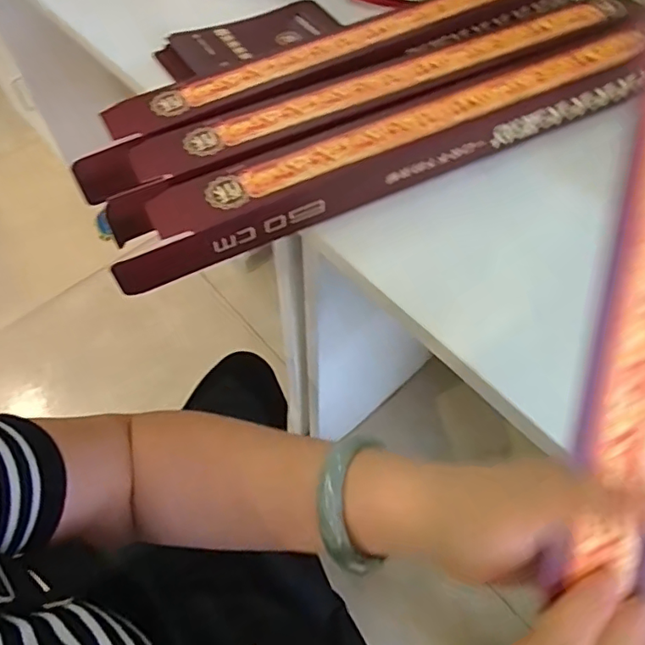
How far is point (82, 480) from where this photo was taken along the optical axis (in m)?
0.32

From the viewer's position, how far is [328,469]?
1.043ft

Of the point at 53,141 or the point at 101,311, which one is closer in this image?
the point at 101,311

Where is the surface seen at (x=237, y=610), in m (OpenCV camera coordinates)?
(-0.081, 0.264, 0.556)

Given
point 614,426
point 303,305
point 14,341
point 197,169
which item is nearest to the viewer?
point 614,426

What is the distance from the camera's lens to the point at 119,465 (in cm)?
35.5

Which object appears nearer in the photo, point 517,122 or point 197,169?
point 197,169

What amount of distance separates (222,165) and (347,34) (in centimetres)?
24.7

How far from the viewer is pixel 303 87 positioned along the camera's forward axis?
0.55 meters

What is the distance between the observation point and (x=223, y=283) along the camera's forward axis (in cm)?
139.3

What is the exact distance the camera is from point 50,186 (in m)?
1.72

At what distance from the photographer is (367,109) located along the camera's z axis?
1.754 feet

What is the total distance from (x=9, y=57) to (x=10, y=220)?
607 mm

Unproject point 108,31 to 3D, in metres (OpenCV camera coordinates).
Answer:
(-0.413, -0.562, 0.979)

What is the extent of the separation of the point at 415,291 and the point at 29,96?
4.290 feet

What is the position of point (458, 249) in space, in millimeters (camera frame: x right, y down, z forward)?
(125, -71, 511)

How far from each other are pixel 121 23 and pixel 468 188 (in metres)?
0.78

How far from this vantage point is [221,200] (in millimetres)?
469

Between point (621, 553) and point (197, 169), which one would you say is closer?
point (621, 553)

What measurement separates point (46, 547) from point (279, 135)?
1.260ft

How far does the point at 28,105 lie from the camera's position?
1.38 m

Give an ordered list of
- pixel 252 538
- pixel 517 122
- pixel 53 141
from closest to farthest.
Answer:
pixel 252 538 → pixel 517 122 → pixel 53 141

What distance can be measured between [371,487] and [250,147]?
0.34 metres
